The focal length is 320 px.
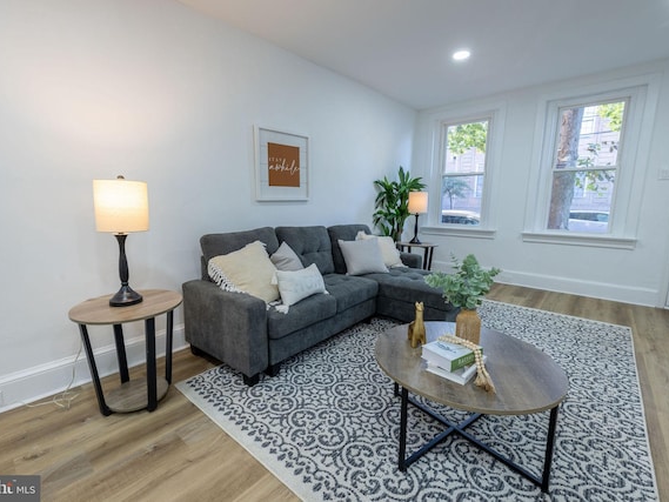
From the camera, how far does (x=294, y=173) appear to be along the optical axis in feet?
10.5

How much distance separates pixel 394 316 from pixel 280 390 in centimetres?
132

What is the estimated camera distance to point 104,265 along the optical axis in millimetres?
2106

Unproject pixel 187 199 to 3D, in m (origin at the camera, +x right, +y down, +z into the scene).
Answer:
(-1.14, -0.40, 2.47)

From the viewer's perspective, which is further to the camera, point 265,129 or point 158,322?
point 265,129

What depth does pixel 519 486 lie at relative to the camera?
4.33 ft

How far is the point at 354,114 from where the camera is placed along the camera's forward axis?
3.87 meters

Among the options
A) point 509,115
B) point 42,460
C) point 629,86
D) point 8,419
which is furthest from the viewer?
point 509,115

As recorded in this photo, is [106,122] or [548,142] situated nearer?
[106,122]

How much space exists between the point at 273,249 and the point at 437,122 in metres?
3.62

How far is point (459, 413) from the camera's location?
1.77m

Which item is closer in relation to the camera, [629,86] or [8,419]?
[8,419]

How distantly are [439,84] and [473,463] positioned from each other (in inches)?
155

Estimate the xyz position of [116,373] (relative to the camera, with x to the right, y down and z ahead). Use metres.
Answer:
(-1.49, 0.84, 2.19)

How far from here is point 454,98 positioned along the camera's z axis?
4.44 m

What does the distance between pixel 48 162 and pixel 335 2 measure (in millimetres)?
2127

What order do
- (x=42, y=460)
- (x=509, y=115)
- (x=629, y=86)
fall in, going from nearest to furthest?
(x=42, y=460) → (x=629, y=86) → (x=509, y=115)

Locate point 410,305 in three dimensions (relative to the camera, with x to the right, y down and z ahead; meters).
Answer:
(0.67, 0.48, 2.81)

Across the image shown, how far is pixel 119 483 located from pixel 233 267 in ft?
4.10

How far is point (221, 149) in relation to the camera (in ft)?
8.67

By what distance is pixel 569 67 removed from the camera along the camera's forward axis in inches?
135

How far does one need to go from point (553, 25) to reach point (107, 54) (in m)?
3.29

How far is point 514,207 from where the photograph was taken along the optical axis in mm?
4343
